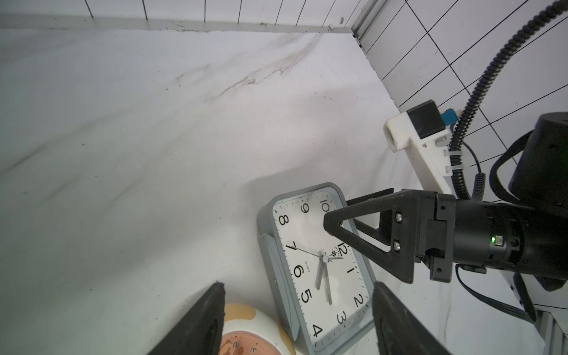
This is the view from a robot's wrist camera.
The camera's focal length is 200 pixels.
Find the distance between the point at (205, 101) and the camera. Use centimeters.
24.2 centimetres

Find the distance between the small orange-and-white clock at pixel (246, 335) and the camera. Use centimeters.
15.2 centimetres

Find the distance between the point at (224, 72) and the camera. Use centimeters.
26.8 centimetres

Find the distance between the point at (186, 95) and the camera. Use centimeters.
23.5 centimetres

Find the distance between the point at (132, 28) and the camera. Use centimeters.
23.6 centimetres

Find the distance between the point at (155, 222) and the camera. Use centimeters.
18.2 centimetres

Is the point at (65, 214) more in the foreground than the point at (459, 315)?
Yes

